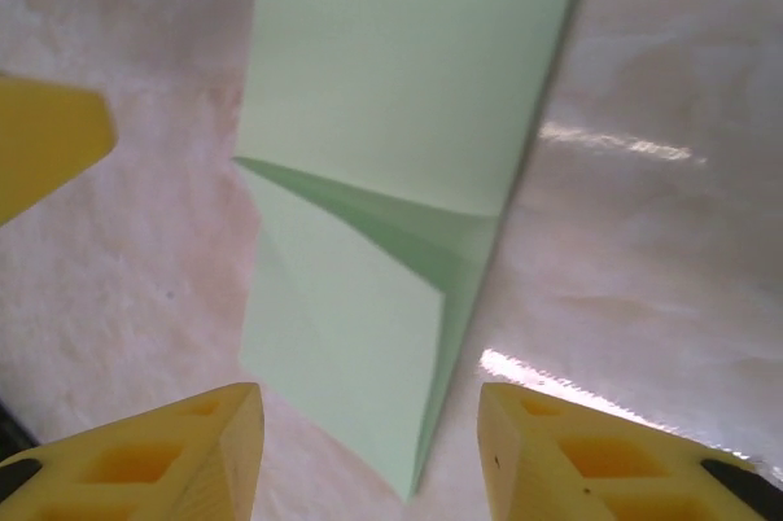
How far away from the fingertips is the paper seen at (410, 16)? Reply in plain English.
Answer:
Distance from the fingertips to the paper seen at (410, 16): 4.4 inches.
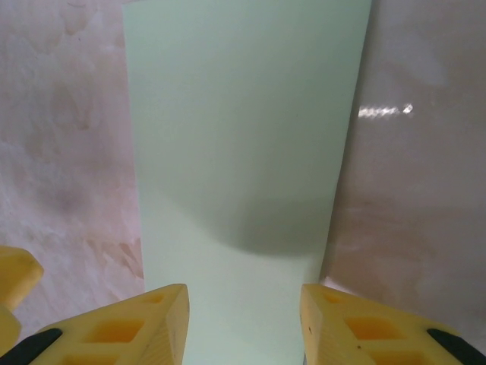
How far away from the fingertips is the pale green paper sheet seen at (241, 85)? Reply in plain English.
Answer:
Distance from the fingertips to the pale green paper sheet seen at (241, 85): 2.7 inches.
